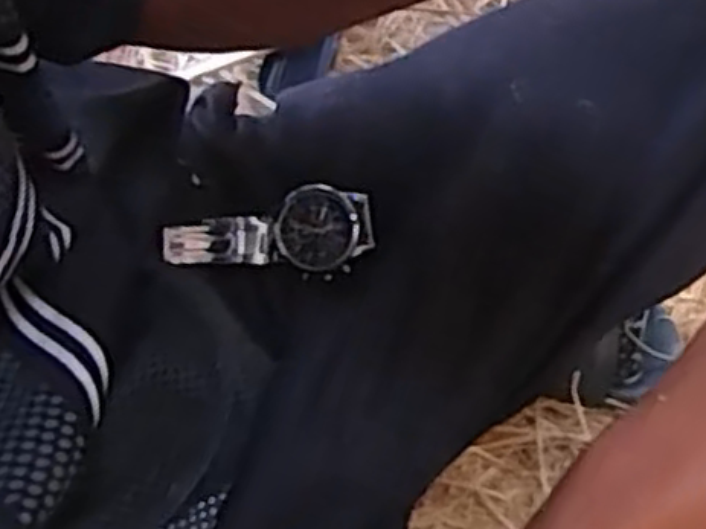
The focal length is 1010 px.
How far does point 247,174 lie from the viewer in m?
0.476

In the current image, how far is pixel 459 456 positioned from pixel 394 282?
80mm

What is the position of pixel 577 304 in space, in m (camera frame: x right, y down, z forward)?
(0.091, 0.016, 0.405)

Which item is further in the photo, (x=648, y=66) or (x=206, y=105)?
(x=206, y=105)

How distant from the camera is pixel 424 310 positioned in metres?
0.426

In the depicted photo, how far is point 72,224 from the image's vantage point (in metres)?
0.417

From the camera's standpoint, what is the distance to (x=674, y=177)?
0.401m

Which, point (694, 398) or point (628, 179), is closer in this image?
point (694, 398)

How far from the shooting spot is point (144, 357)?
0.393 meters

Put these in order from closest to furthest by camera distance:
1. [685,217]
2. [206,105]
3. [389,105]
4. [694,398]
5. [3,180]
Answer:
[694,398], [3,180], [685,217], [389,105], [206,105]

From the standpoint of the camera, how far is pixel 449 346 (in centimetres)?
41.5

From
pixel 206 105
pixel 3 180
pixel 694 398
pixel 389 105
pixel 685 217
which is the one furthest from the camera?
pixel 206 105

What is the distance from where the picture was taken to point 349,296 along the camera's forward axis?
448mm

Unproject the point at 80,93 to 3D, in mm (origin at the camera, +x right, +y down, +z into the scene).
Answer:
(-116, -74, 450)

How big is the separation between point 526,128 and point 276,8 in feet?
0.461

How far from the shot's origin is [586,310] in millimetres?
403

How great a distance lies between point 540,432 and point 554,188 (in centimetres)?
10.0

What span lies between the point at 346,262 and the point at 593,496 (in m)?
0.243

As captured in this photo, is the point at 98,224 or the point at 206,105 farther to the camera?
the point at 206,105

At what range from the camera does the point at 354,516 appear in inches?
15.84

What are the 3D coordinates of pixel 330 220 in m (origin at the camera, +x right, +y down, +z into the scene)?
(-0.009, -0.020, 0.455)

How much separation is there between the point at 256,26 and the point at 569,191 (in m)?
0.149

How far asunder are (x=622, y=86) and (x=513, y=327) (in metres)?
0.111
